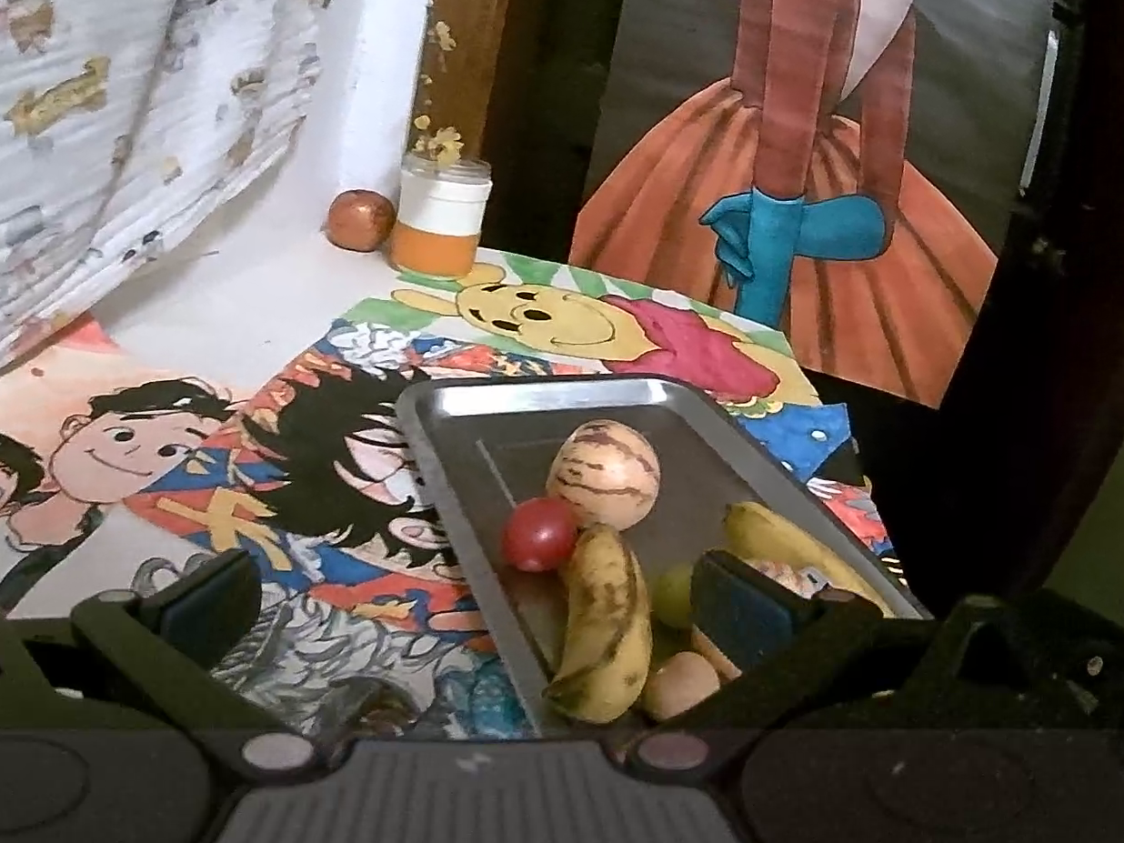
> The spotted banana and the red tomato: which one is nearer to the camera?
The spotted banana is nearer the lens.
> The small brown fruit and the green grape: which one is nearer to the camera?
The green grape is nearer the lens.
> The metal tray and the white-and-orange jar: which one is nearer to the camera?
The metal tray is nearer the lens.
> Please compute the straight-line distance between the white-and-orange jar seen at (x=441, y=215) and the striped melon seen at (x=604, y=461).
approx 35 cm
